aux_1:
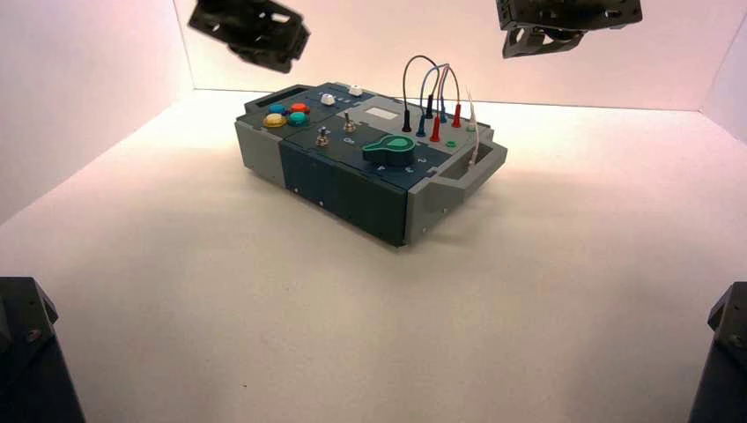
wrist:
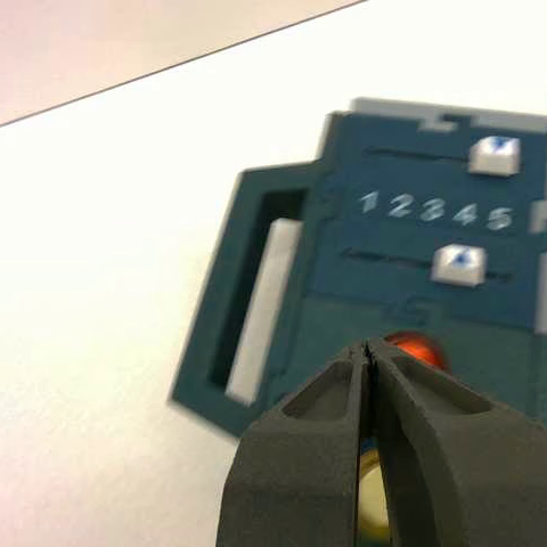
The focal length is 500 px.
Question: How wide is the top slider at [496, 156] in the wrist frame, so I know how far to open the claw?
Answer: 0.9 inches

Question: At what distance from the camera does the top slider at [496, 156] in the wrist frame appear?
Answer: 8.8 inches

